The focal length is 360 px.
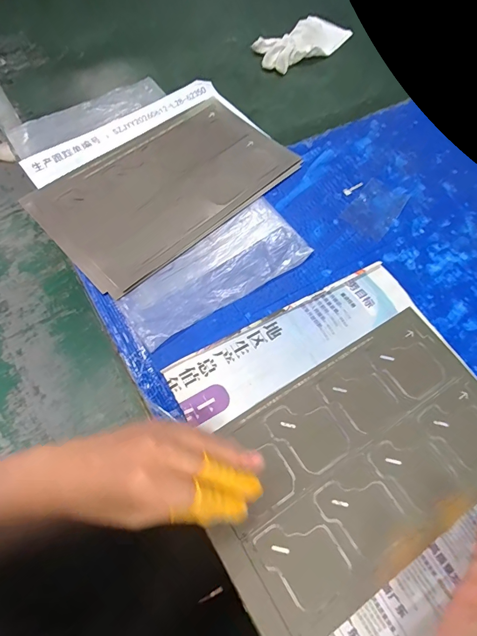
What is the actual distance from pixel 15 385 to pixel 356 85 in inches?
45.91

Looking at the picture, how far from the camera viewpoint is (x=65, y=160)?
0.465 meters

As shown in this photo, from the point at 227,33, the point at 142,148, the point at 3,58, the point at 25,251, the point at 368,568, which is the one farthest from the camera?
the point at 25,251

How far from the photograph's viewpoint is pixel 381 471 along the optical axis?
0.327m

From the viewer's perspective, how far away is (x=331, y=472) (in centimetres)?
32.6

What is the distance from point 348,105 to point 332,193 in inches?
7.61

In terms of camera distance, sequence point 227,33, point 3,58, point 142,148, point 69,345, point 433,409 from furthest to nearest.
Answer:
point 69,345
point 227,33
point 3,58
point 142,148
point 433,409

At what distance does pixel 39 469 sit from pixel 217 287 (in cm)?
23.1

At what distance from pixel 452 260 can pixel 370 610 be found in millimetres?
365

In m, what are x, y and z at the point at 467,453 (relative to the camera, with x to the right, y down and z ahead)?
(0.214, 0.127, 0.337)

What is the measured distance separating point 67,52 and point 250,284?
0.506 metres

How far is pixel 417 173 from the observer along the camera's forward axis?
19.12 inches

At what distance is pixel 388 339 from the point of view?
38.2 cm

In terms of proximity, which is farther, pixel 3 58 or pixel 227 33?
pixel 227 33

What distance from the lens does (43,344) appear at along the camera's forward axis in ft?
3.798

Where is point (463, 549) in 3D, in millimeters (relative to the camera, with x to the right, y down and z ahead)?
(190, 195, 304)

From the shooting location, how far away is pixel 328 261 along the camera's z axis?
0.423 m

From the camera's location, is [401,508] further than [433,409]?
No

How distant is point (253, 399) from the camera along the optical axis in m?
0.347

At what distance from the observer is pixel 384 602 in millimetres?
286

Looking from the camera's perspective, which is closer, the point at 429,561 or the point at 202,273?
the point at 429,561

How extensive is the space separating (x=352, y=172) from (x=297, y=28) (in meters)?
0.309

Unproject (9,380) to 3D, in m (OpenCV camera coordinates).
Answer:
(-0.701, 0.190, 1.101)
